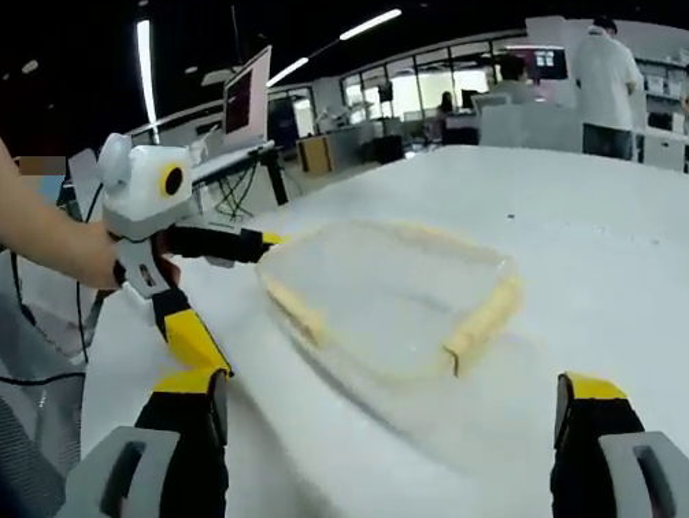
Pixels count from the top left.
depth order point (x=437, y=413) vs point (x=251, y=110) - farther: Point (x=251, y=110)
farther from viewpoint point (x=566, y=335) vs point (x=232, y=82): Point (x=232, y=82)
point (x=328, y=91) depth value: 511.3cm
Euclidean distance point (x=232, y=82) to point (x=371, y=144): 437.6cm
